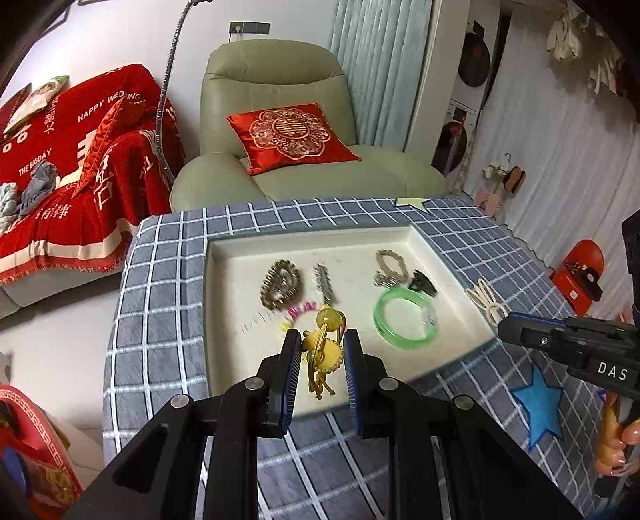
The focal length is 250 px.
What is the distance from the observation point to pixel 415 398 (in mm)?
69

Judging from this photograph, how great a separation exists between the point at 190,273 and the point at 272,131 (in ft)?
2.39

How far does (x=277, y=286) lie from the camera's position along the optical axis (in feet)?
0.84

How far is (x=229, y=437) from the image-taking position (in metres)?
0.05

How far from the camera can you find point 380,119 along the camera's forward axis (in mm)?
1073

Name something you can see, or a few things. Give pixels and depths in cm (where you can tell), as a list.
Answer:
- green armchair (280, 132): 78.5 cm
- yellow bead-and-cord hair tie (325, 352)
- grey tray (308, 236): 31.3 cm
- blue star (538, 404)

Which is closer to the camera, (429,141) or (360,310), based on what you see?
(360,310)

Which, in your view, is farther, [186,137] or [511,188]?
[511,188]

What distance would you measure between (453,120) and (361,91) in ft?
2.91

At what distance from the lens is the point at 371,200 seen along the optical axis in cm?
46.6

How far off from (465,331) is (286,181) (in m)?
0.63

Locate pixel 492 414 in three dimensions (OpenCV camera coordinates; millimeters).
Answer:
(180, 149, 184)

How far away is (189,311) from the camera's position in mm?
235

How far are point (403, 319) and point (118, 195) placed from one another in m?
0.82

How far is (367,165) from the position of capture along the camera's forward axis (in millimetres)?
849

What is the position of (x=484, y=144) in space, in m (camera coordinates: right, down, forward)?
(1.565, -1.254, 1.771)

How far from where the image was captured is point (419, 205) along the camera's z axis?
0.49 metres

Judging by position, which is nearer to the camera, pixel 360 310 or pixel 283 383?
pixel 283 383
